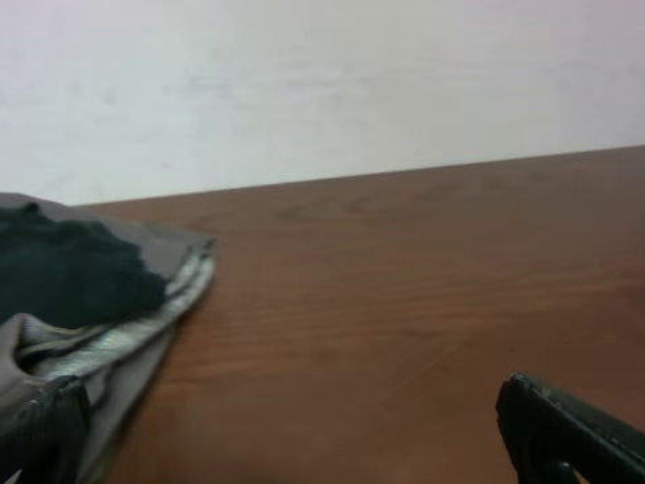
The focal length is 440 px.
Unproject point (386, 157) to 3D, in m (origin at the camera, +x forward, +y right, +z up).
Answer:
(0.691, 0.099, 0.131)

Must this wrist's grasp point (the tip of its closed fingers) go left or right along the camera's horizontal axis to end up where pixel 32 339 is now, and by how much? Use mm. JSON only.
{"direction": "left", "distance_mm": 150}

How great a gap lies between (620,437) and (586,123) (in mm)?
879

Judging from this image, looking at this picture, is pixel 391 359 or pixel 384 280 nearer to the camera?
pixel 391 359

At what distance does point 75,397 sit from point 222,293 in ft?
1.081

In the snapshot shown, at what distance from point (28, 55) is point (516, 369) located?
1.911 feet

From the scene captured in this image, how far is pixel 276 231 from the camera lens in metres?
0.521

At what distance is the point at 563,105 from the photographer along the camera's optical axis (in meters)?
0.764

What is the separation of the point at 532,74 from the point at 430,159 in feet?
0.677

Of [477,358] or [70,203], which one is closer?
[477,358]

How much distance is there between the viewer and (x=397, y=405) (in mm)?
311

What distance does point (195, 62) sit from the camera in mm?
530

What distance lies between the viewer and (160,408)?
29.7 centimetres

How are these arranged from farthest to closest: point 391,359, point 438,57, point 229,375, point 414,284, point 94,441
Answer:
point 438,57 → point 414,284 → point 391,359 → point 229,375 → point 94,441

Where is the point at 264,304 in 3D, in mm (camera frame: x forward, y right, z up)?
(402, -55, -58)

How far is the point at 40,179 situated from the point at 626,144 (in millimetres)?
997

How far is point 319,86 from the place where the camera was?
1.966 feet

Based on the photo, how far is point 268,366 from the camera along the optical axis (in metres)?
0.336

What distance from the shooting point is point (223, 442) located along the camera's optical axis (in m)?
0.278

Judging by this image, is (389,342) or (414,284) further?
(414,284)

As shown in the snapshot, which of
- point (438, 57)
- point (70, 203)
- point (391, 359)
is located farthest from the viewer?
point (438, 57)

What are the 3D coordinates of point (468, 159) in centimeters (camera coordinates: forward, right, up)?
(74.7, 24.3, 13.9)

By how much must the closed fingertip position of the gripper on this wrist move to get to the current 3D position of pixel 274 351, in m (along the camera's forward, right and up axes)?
(0.256, -0.032, -0.055)

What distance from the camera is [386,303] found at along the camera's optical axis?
0.412 meters

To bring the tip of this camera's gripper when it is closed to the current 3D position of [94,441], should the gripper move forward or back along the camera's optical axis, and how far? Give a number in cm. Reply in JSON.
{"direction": "forward", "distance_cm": 14.0}

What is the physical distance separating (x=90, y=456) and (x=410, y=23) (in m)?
0.611

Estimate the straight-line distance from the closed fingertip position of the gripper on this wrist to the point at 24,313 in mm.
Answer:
209
